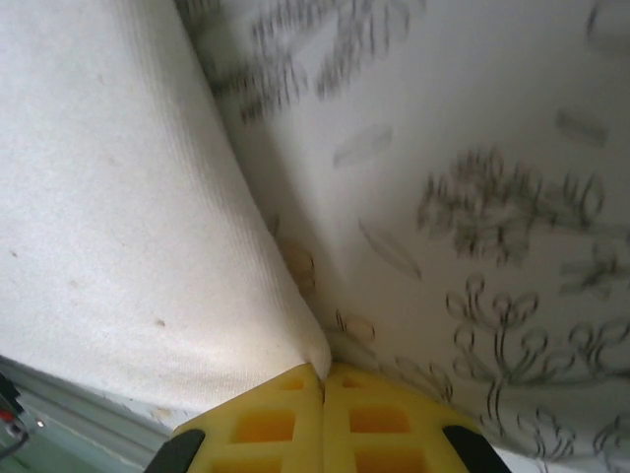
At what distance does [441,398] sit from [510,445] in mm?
17

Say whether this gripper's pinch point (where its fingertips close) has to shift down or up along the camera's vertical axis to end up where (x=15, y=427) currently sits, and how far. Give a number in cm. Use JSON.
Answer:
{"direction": "down", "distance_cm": 15.6}

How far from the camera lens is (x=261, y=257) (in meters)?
0.076

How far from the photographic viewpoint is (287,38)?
0.180ft

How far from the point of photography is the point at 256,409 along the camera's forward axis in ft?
0.232

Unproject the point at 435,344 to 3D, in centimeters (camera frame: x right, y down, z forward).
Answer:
(2.3, 2.1, 7.4)

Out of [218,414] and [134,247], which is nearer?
[218,414]

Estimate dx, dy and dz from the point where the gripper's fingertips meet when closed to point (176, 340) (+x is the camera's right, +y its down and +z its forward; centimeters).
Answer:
(-4.0, -0.7, 1.1)

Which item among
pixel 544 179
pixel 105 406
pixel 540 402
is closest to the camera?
pixel 544 179

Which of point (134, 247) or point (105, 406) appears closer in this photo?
point (134, 247)

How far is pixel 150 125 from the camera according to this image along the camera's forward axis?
0.067 m

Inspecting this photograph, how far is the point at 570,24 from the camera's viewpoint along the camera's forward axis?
0.132 ft

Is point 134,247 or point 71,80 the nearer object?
point 71,80

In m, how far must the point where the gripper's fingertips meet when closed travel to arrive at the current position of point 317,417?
0.027

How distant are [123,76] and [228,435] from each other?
6.2cm

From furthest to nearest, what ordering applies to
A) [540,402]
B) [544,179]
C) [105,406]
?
[105,406] → [540,402] → [544,179]

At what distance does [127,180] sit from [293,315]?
0.044m

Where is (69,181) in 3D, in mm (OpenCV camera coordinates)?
(-56, -12, 85)

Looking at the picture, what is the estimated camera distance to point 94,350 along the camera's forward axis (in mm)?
130

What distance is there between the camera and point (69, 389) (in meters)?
0.237

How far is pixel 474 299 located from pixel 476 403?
28 millimetres

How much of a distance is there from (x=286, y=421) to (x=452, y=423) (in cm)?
2.9

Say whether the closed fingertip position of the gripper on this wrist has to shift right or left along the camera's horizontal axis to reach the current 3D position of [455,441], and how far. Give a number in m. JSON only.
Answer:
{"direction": "right", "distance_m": 0.020}

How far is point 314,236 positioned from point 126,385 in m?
0.107

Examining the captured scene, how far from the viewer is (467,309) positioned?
0.067 m

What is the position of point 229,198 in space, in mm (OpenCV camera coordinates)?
(-16, -7, 71)

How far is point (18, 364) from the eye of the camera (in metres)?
0.263
